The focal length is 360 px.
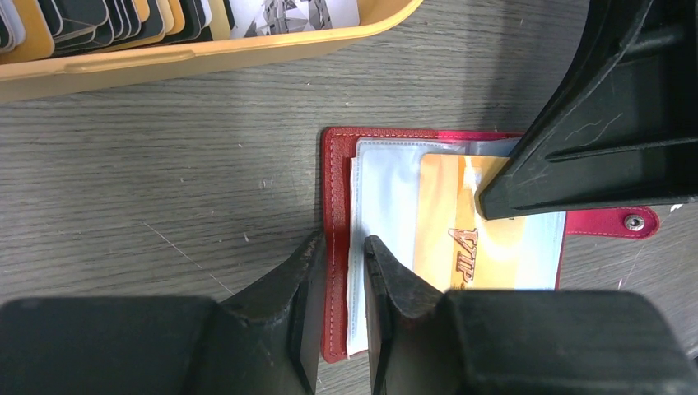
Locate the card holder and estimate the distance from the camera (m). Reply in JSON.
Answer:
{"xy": [336, 164], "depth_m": 0.145}

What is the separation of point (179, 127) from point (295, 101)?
42 mm

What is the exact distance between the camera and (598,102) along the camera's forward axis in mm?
141

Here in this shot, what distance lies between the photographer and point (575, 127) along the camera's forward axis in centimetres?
14.6

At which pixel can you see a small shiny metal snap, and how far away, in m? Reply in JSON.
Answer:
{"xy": [632, 220], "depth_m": 0.208}

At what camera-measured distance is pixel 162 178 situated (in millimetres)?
121

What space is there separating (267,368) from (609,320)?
0.047 m

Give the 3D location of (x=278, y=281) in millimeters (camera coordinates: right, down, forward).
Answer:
(-18, 21, 92)

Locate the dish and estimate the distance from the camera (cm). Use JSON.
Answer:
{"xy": [206, 58], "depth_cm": 8.7}

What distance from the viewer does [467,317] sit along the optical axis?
3.3 centimetres

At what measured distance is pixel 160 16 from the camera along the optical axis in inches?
3.58

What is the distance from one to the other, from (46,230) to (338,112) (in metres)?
0.107

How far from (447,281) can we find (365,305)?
0.146 ft

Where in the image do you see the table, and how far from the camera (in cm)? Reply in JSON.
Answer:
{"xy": [165, 189], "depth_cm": 12.2}

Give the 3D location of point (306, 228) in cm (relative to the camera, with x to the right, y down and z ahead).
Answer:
(-1.8, 1.2, 14.8)

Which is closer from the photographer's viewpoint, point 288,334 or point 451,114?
point 288,334

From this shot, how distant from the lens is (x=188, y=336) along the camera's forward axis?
0.106 feet

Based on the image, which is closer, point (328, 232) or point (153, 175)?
point (153, 175)

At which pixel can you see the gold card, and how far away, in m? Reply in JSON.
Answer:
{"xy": [449, 214], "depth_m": 0.168}

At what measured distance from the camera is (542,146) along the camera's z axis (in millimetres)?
151

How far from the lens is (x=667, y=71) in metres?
0.132

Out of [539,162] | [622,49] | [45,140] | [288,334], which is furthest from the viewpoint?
[539,162]
